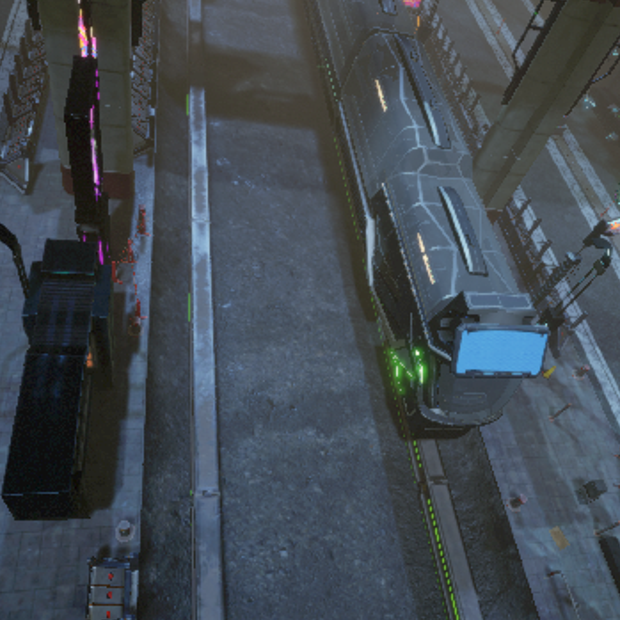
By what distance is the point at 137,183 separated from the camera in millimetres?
20535

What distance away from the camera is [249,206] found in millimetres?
22736

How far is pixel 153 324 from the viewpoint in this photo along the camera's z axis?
1753 centimetres

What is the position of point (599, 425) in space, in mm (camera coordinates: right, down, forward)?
(9751, 3896, 18686)

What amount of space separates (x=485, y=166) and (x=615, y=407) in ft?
31.8

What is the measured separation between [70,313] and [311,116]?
18249 mm

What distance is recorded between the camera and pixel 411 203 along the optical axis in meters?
18.3

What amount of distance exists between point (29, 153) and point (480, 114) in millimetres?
21124

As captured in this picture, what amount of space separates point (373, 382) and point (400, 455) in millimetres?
2633

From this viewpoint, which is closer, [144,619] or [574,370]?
[144,619]

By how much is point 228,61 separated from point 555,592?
26355 millimetres

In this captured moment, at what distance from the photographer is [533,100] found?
1858 cm

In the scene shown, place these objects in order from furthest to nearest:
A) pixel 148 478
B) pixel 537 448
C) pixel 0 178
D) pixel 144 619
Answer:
pixel 0 178 → pixel 537 448 → pixel 148 478 → pixel 144 619

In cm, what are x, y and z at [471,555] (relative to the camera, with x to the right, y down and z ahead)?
(466, 706, 1598)

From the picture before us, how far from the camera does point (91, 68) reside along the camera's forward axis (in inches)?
549

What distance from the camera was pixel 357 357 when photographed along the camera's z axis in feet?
63.9

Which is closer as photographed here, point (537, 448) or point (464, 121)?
point (537, 448)

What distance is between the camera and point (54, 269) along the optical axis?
507 inches

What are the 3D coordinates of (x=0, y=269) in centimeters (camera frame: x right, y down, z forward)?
(-910, -118, 1713)

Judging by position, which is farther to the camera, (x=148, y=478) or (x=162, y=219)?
(x=162, y=219)

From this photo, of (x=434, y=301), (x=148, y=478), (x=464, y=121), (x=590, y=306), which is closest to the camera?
(x=148, y=478)

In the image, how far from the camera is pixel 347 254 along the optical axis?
73.4ft

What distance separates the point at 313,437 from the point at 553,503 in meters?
7.40
